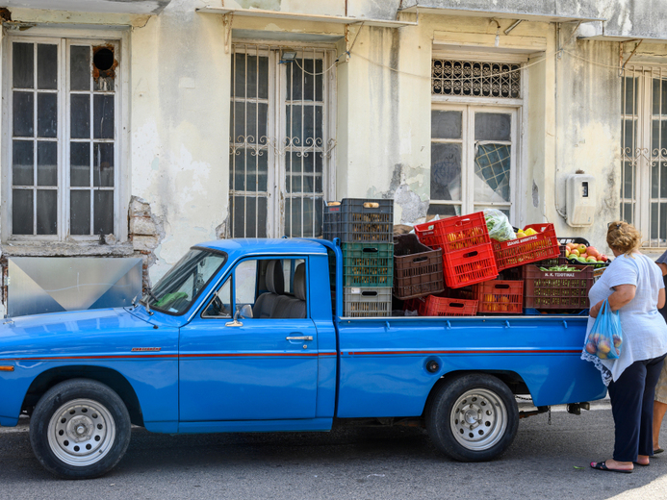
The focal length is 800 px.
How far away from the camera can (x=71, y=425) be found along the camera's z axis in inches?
219

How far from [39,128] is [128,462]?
15.7 ft

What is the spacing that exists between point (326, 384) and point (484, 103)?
236 inches

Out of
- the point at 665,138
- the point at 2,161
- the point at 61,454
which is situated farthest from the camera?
the point at 665,138

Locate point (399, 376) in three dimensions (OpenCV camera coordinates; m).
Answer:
(0.50, 0.94, 5.98)

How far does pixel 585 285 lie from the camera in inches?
258

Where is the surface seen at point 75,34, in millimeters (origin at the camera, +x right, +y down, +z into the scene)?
(-2969, -2488, 9295)

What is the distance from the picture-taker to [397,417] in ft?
20.5

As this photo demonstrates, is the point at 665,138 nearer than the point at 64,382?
No

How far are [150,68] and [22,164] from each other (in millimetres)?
1866

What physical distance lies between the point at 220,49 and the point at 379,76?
1963 millimetres

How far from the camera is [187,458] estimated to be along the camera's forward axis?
633 centimetres

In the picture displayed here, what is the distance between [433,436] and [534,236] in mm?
1850

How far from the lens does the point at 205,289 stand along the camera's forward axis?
585 cm

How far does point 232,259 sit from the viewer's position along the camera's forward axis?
596 cm

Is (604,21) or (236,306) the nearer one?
(236,306)

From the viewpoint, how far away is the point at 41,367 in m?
5.49

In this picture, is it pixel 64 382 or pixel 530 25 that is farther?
pixel 530 25

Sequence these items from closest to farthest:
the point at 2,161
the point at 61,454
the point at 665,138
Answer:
the point at 61,454, the point at 2,161, the point at 665,138

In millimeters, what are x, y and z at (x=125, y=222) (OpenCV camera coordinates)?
(-2420, -319, 9387)

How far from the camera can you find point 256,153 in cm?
996

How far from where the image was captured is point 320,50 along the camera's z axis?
33.2 ft

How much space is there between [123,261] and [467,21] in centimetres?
517
